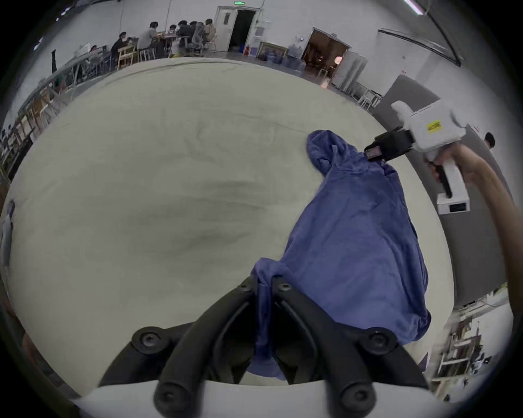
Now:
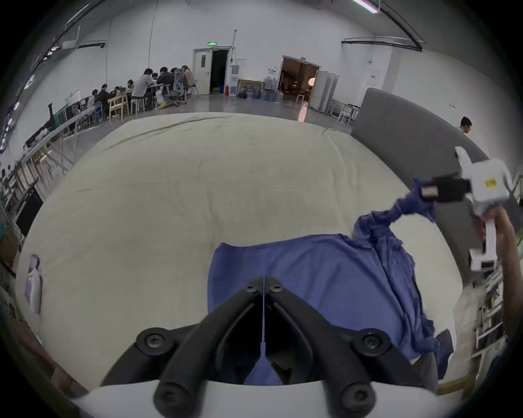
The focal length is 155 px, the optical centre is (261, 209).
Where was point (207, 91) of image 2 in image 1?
[226, 48]
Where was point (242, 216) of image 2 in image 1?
[241, 153]
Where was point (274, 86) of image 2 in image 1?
[298, 54]
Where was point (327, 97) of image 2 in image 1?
[351, 78]
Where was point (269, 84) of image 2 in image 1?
[293, 51]
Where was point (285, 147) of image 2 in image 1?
[306, 100]
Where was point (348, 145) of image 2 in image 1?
[371, 122]
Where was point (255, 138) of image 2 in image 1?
[273, 85]
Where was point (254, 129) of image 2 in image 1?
[272, 78]
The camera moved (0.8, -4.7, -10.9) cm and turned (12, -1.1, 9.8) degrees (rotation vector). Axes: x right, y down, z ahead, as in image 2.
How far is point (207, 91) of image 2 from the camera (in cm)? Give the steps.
In image 1: (226, 48)
Lens distortion: too large to triangulate
Depth by eye ≈ 492.8 cm
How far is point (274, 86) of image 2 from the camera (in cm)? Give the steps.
In image 1: (298, 54)
Lens distortion: too large to triangulate
Depth by eye ≈ 481.3 cm
